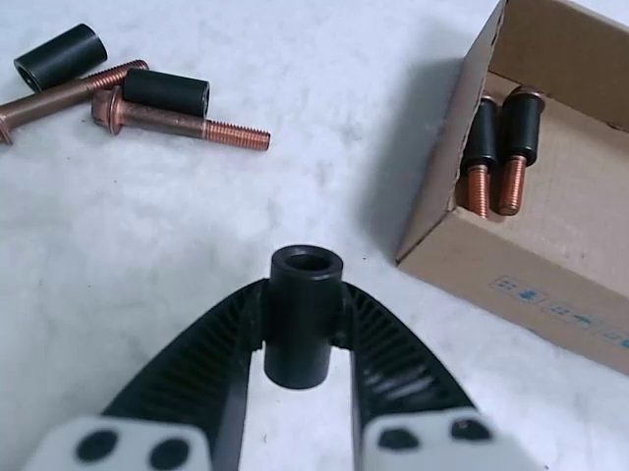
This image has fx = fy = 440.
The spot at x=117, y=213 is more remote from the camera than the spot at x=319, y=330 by 5.8 cm.
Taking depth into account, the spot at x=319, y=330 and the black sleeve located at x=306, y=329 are 0.4 cm apart.
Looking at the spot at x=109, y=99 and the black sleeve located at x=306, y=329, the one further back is the spot at x=109, y=99.
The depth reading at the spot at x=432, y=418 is 7.9 cm.
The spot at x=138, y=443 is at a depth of 7.1 cm.
